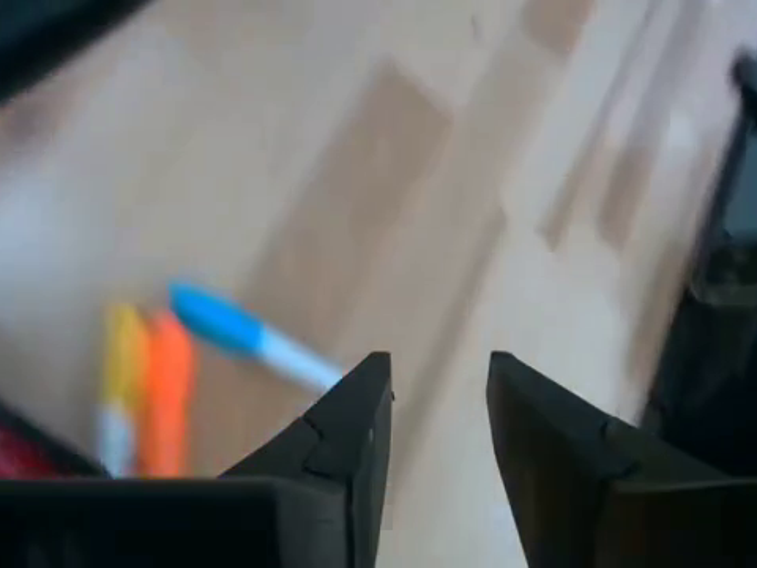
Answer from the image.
To close the horizontal gap between the blue-and-white marker at pixel (x=220, y=322) and the gripper by moving only the blue-and-white marker at pixel (x=220, y=322), should it be shifted left or right?
=> right
After a pan to centre the blue-and-white marker at pixel (x=220, y=322) that goes twice as far as needed, on which side of centre does the blue-and-white marker at pixel (x=220, y=322) end up, left or right?
=> right
